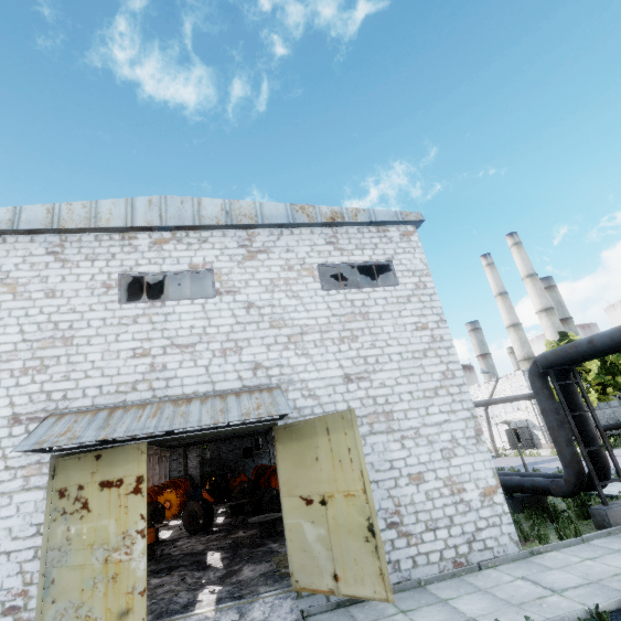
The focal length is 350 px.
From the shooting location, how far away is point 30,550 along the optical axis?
7794 mm

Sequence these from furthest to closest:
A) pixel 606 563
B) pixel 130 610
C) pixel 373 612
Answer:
pixel 606 563, pixel 373 612, pixel 130 610

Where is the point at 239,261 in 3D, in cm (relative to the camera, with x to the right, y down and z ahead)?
(-240, -163, 1183)

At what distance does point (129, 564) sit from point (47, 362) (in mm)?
5626

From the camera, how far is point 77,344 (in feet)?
31.9

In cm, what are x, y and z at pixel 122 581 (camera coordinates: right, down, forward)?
(-388, 560, 710)

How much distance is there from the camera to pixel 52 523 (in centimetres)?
803

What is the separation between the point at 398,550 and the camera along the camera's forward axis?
30.9ft

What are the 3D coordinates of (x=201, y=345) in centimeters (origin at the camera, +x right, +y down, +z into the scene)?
(-329, 106, 1045)

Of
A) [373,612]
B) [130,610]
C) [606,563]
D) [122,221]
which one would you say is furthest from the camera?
[122,221]

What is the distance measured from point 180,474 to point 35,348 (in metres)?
54.5

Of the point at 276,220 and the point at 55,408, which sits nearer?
the point at 55,408

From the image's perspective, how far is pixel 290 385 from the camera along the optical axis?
10551mm

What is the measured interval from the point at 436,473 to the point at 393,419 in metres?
1.89

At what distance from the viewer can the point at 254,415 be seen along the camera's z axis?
854 cm

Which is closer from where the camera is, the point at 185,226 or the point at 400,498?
the point at 400,498

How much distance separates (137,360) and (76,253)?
408 centimetres

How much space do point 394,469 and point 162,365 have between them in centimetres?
730

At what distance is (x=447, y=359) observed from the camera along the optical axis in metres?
12.0

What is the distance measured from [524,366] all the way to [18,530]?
69.2 m

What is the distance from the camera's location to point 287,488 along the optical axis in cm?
922

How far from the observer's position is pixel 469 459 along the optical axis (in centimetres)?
1081
